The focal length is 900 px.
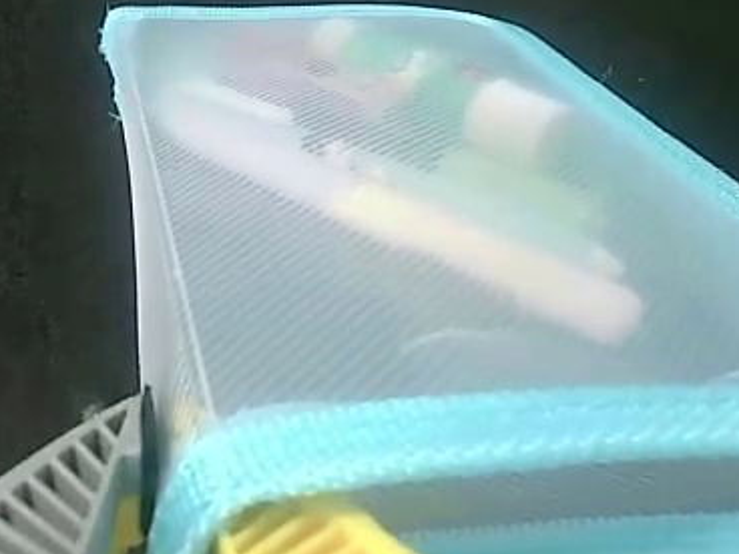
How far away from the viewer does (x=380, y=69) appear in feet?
0.971

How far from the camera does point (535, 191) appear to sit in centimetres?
24.7

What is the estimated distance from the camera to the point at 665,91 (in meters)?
0.325

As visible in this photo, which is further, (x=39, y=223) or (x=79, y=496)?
(x=39, y=223)

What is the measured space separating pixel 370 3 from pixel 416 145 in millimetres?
104

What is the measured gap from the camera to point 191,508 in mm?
108

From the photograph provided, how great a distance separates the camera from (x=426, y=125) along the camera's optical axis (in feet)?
0.893

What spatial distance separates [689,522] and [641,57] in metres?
0.228

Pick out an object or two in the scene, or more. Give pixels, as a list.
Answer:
- pouch (430, 280)

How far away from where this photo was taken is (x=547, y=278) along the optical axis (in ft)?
0.734

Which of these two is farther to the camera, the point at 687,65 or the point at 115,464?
the point at 687,65

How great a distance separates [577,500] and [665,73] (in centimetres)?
22.7

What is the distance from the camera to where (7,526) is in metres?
0.103

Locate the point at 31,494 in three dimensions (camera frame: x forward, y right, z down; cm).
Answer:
(11.2, -4.3, 2.8)

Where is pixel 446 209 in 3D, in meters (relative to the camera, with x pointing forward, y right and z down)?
(0.241, 0.020, -0.017)

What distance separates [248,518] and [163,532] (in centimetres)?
1.2

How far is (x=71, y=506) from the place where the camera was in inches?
4.44

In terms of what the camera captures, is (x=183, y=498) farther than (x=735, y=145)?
No
